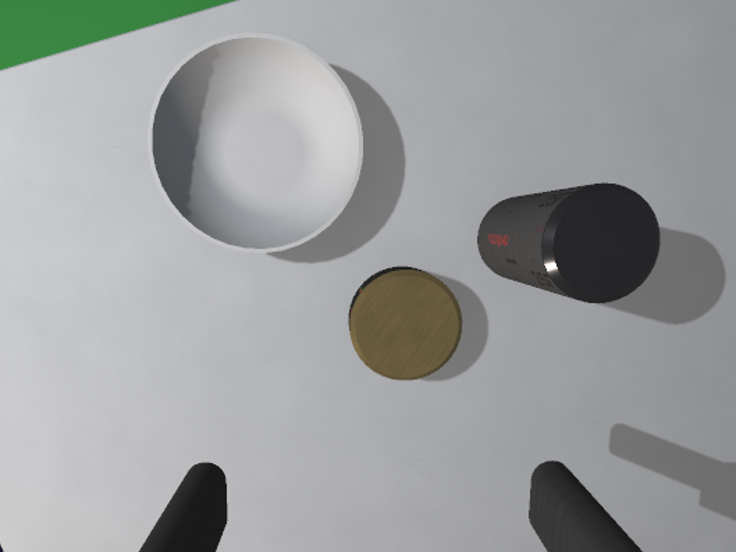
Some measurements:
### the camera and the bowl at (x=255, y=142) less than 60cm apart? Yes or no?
yes

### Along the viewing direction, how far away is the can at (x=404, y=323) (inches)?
13.2in

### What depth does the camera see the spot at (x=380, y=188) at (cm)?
35.7cm

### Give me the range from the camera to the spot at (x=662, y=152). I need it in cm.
37.1cm

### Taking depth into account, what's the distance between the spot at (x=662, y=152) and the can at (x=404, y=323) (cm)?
25.0cm

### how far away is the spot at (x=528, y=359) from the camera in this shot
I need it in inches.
15.0in

